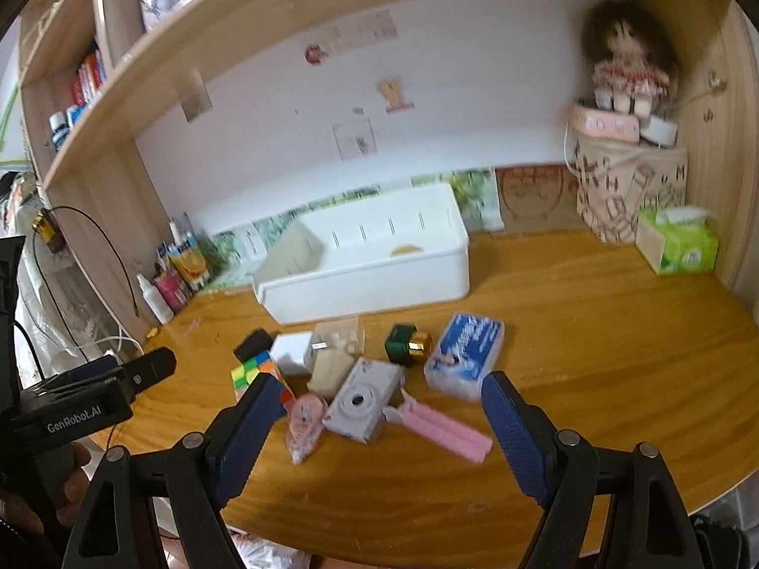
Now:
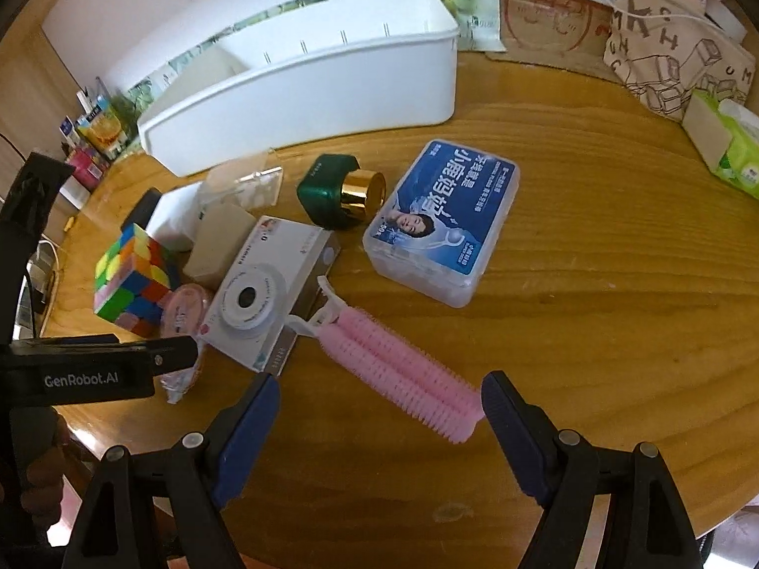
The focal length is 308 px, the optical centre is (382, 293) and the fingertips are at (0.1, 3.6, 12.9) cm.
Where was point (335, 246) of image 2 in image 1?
[406, 374]
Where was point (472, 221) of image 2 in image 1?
[478, 356]
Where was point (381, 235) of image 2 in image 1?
[432, 367]
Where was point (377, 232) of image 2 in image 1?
[430, 366]
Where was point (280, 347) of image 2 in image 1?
[377, 426]
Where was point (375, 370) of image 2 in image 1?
[432, 430]
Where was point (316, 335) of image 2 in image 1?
[401, 417]
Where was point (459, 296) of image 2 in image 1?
[474, 394]
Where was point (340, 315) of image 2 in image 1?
[413, 406]
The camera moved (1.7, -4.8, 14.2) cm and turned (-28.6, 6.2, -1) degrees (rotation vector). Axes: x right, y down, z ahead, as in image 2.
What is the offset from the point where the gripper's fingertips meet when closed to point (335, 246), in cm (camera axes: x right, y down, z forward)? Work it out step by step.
Match in image 1: (406, 374)
Lens distortion: small
With the camera's turn undone = (406, 374) rotated by (28.6, -6.2, 1) degrees = (372, 217)
Shift in x = 372 - 335 = 37 px
Pixels from centre = 372 - 382 = -10 px
Depth = (focal length * move right - pixels from centre * move ahead) / shift = (308 * 1.7 - (-10) * 14.2) / 37 = (523.6 - (-142)) / 37 = 665.6 / 37 = 18.0 cm
Right of the camera = (x - centre x) * depth / focal length = (335 - 382) * 18.0 / 308 = -2.7 cm
Down from the camera = (y - centre y) * depth / focal length = (246 - 293) * 18.0 / 308 = -2.7 cm
From the fingertips = (right, down, depth) - fingertips = (-2.7, -2.7, 18.0) - (0.1, 3.6, 12.9) = (-2.8, -6.3, 5.1) cm
Between the fingers? no
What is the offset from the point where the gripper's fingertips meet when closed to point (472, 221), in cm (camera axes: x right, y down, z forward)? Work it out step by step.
Match in image 1: (478, 356)
Lens distortion: too large to triangulate
Depth by eye ~ 14.0 cm
Right of the camera ~ 4.3 cm
Down from the camera ~ -3.5 cm
From the fingertips = (right, down, depth) - fingertips = (4.3, -3.5, 14.0) - (0.1, 3.6, 12.9) = (4.2, -7.1, 1.1) cm
Between the fingers? no
